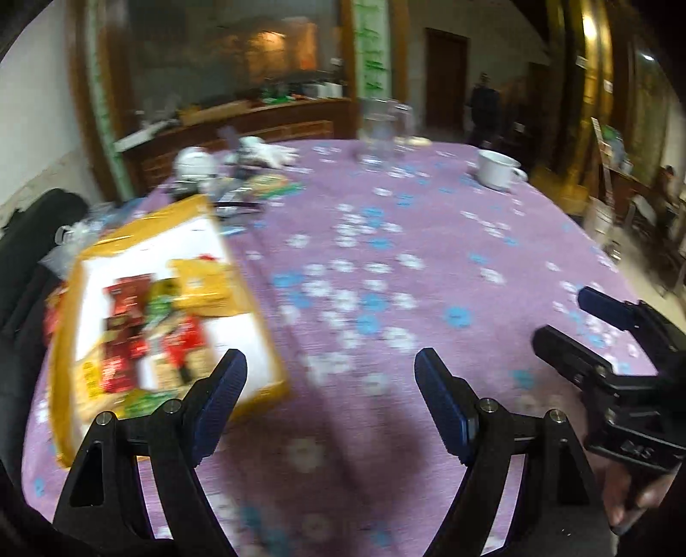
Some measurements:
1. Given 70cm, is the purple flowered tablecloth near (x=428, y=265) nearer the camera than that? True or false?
true
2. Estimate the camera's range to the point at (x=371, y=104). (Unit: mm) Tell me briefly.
From the lens, the point at (x=371, y=104) is about 405mm away.
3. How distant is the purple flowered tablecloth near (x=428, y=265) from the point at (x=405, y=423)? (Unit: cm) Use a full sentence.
A string stretched from the point at (x=405, y=423) to the purple flowered tablecloth near (x=428, y=265) would measure 17.9cm.
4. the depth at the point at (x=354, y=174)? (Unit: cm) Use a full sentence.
The z-distance from the camera to the point at (x=354, y=174) is 47.6cm.
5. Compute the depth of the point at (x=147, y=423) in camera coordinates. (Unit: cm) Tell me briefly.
The point at (x=147, y=423) is at a depth of 6.1cm.
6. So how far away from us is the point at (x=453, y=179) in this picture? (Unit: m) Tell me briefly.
The point at (x=453, y=179) lies at roughly 0.462m from the camera.
